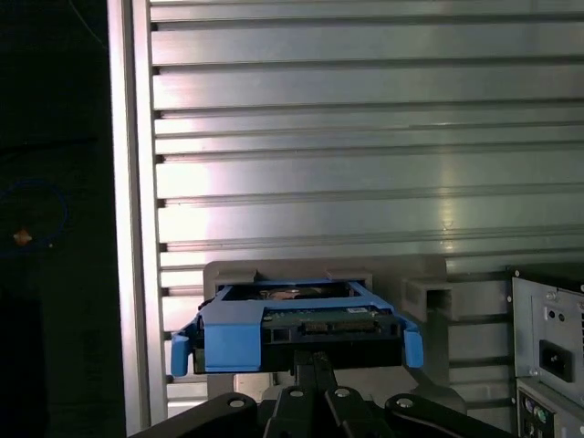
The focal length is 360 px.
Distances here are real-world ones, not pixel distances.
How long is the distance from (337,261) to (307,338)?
0.507ft

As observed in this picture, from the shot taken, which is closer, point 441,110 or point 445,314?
point 445,314

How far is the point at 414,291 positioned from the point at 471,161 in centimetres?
13.4

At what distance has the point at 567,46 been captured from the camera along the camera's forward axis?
1.087ft

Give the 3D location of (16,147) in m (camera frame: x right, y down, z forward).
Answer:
(-0.757, -0.208, 0.982)

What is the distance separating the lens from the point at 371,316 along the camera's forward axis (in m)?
0.184

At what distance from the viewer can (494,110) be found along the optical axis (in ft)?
1.085

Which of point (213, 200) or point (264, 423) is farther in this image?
point (213, 200)

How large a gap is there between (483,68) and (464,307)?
0.221 m

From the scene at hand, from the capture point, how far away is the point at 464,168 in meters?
0.331

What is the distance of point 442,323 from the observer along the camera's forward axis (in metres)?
0.327

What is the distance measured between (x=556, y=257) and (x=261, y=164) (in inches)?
11.35

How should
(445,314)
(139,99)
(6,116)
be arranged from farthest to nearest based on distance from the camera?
1. (6,116)
2. (139,99)
3. (445,314)

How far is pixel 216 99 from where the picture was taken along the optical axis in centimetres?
32.3

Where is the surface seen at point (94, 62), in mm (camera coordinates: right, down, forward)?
(-616, -500, 1112)

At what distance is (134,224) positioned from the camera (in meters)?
0.324

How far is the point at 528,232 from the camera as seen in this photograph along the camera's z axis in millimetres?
333

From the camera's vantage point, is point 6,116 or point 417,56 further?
point 6,116

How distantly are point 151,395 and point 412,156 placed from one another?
12.65 inches

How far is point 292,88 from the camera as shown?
1.064 feet

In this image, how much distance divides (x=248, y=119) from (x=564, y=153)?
0.969 ft

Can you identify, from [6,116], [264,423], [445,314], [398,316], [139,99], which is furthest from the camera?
[6,116]

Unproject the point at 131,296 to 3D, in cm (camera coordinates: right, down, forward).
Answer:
(-14.3, 6.5, 32.1)
